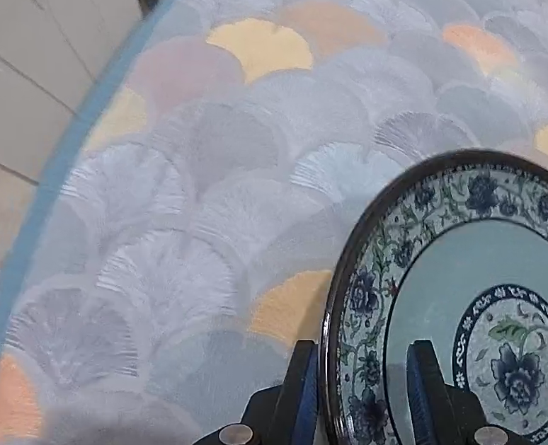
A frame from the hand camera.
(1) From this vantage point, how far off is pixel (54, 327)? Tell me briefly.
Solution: 15.0 centimeters.
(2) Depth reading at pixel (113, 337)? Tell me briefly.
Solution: Roughly 15.2 centimeters from the viewpoint.
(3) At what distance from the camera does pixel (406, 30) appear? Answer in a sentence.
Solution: That's 24.1 centimeters.
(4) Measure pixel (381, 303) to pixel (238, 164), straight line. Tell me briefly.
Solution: Roughly 9.1 centimeters.
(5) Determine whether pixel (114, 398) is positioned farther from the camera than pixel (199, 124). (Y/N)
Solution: N
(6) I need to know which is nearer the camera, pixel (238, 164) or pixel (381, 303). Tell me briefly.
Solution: pixel (381, 303)
